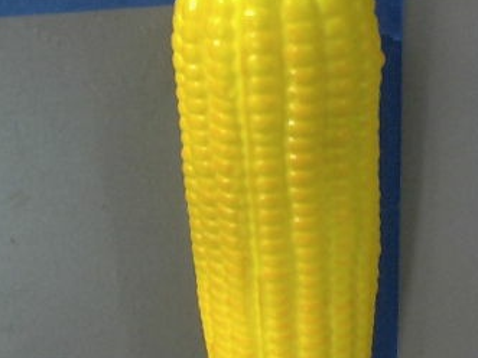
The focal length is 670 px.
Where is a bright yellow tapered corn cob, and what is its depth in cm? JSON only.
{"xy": [277, 46], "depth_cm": 14.2}
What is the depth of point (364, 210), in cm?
16.2
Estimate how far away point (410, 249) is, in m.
0.209
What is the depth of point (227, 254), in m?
0.163
